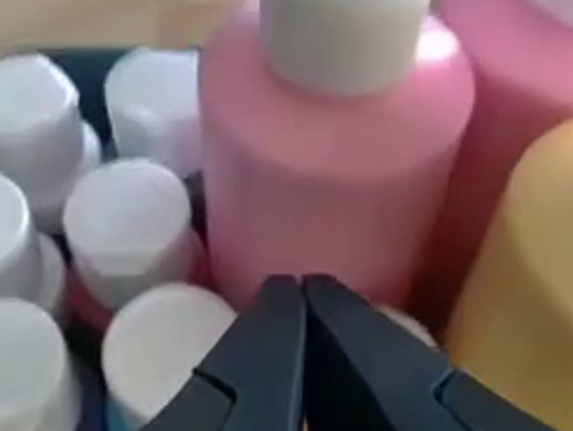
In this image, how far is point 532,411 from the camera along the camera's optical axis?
13.3cm

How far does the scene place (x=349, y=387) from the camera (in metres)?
0.078

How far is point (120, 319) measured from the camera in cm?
14.5

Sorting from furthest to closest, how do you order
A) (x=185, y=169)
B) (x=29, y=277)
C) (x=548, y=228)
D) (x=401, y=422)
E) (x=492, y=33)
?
(x=185, y=169) > (x=29, y=277) > (x=492, y=33) > (x=548, y=228) > (x=401, y=422)

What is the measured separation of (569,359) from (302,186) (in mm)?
48

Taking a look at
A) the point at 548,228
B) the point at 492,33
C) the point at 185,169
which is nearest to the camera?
the point at 548,228

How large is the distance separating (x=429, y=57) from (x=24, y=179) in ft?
0.338

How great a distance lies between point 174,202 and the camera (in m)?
0.164

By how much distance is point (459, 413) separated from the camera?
68 millimetres

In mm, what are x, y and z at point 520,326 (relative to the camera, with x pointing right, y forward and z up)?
(37, 123, -17)

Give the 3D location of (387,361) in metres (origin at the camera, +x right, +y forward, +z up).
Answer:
(0.010, 0.078, -0.015)

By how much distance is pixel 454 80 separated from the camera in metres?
0.131

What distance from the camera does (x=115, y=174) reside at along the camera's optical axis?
16.8 centimetres

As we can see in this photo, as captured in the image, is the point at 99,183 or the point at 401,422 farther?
the point at 99,183

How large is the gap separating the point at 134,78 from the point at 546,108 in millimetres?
99

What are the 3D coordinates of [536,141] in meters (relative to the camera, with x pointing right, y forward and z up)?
(0.044, 0.138, 0.013)

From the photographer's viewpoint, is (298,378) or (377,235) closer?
(298,378)

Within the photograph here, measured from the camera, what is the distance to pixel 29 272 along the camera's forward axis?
162 millimetres

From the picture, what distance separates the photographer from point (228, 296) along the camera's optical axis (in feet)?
0.528

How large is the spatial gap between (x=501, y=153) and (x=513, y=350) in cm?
3.8

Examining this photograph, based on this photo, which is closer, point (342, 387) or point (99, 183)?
point (342, 387)
